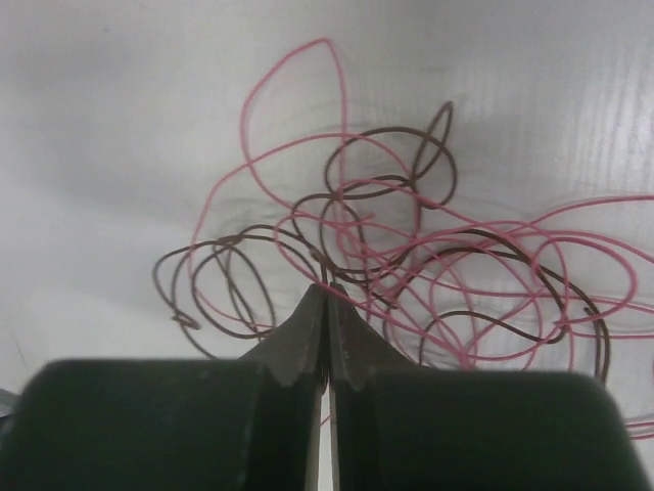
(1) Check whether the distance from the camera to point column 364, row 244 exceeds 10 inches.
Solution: Nope
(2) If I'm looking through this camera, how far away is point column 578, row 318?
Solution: 6.6 inches
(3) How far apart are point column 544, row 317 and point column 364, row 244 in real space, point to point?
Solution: 3.4 inches
